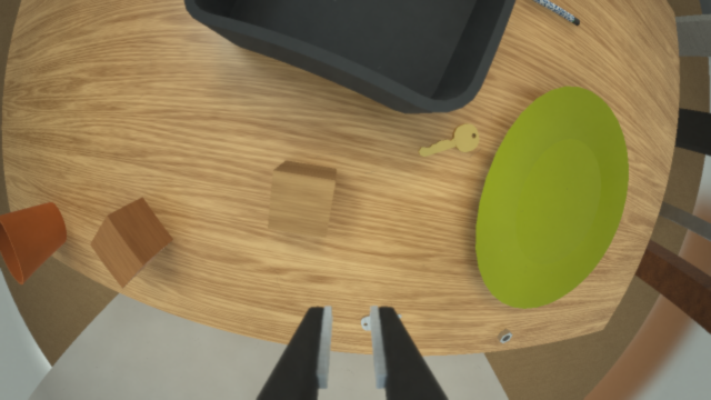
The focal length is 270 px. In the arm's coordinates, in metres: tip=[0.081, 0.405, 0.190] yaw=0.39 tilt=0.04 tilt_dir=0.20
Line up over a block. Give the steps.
Block: pixel (301, 198)
Spot straight below the gripper: (344, 202)
Offset right in the image ≈ -0.027 m
Offset up in the image ≈ 0.015 m
Image right, in the arm's axes = (cos(yaw), sin(yaw)) = (cos(0.39), sin(0.39)) = (0.925, 0.380)
Image up, in the arm's axes = (-sin(yaw), cos(yaw)) = (-0.380, 0.925)
Move = offset right × image right + offset up × image up = -0.027 × (0.925, 0.380) + 0.015 × (-0.380, 0.925) = (-0.031, 0.004) m
New position = tip + move = (0.081, 0.405) + (-0.031, 0.004) = (0.050, 0.409) m
Distance to move = √((-0.031)² + 0.004²) = 0.031 m
Lined up before the move (within 0.02 m)? 0.031 ≥ 0.02, so no
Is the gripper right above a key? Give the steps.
Key: pixel (458, 141)
Spot straight below the gripper: (344, 202)
Offset right in the image ≈ 0.086 m
Offset up in the image ≈ 0.049 m
Image right, in the arm's axes = (cos(yaw), sin(yaw)) = (cos(0.39), sin(0.39)) = (0.925, 0.380)
Image up, in the arm's axes = (-sin(yaw), cos(yaw)) = (-0.380, 0.925)
Move = offset right × image right + offset up × image up = 0.086 × (0.925, 0.380) + 0.049 × (-0.380, 0.925) = (0.061, 0.078) m
New position = tip + move = (0.081, 0.405) + (0.061, 0.078) = (0.142, 0.483) m
Distance to move = √(0.061² + 0.078²) = 0.099 m
Lined up (within 0.02 m)? 0.099 ≥ 0.02, so no
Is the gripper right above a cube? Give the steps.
Cube: pixel (130, 240)
Spot straight below the gripper: (344, 202)
Offset right in the image ≈ -0.172 m
Offset up in the image ≈ -0.016 m
Image right, in the arm's axes = (cos(yaw), sin(yaw)) = (cos(0.39), sin(0.39)) = (0.925, 0.380)
Image up, in the arm's axes = (-sin(yaw), cos(yaw)) = (-0.380, 0.925)
Move = offset right × image right + offset up × image up = -0.172 × (0.925, 0.380) + (-0.016) × (-0.380, 0.925) = (-0.153, -0.080) m
New position = tip + move = (0.081, 0.405) + (-0.153, -0.080) = (-0.072, 0.325) m
Distance to move = √((-0.153)² + (-0.080)²) = 0.173 m
Lined up (within 0.02 m)? 0.173 ≥ 0.02, so no
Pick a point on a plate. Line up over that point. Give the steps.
Plate: pixel (551, 198)
Spot straight below the gripper: (344, 202)
Offset right in the image ≈ 0.198 m
Offset up in the image ≈ 0.002 m
Image right, in the arm's axes = (cos(yaw), sin(yaw)) = (cos(0.39), sin(0.39)) = (0.925, 0.380)
Image up, in the arm's axes = (-sin(yaw), cos(yaw)) = (-0.380, 0.925)
Move = offset right × image right + offset up × image up = 0.198 × (0.925, 0.380) + 0.002 × (-0.380, 0.925) = (0.182, 0.077) m
New position = tip + move = (0.081, 0.405) + (0.182, 0.077) = (0.263, 0.482) m
Distance to move = √(0.182² + 0.077²) = 0.198 m
Lined up before the move (within 0.02 m)? 0.198 ≥ 0.02, so no
